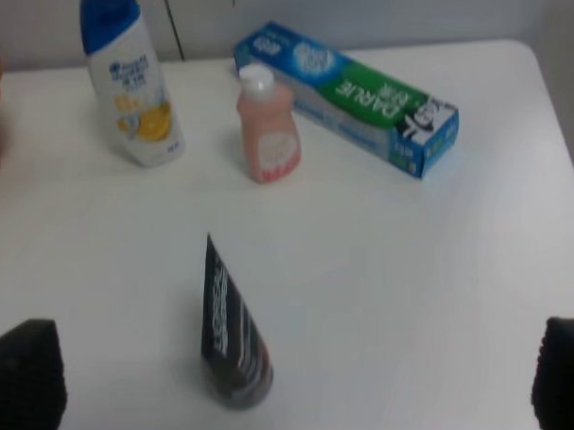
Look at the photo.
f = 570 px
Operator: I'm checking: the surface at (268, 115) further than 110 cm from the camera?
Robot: No.
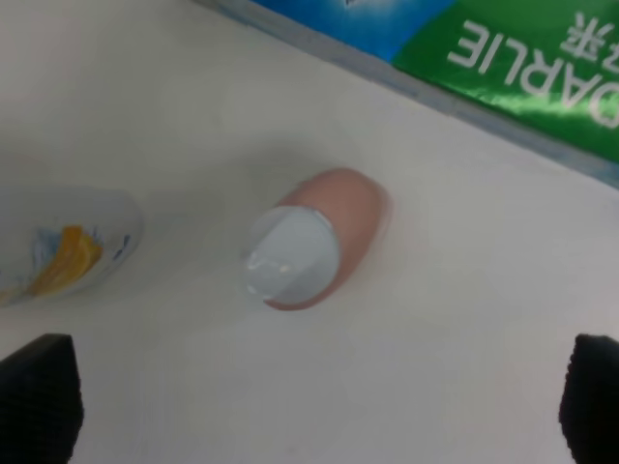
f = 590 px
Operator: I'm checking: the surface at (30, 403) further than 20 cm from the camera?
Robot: No.
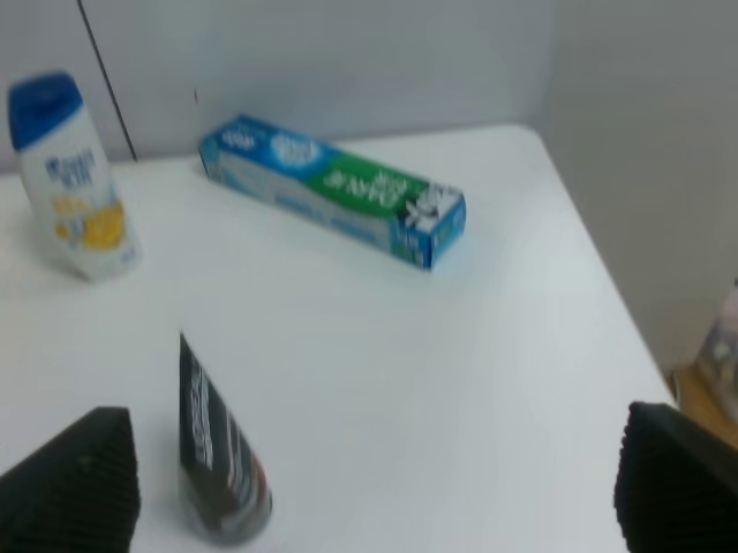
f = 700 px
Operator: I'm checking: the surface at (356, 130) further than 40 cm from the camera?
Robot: Yes.
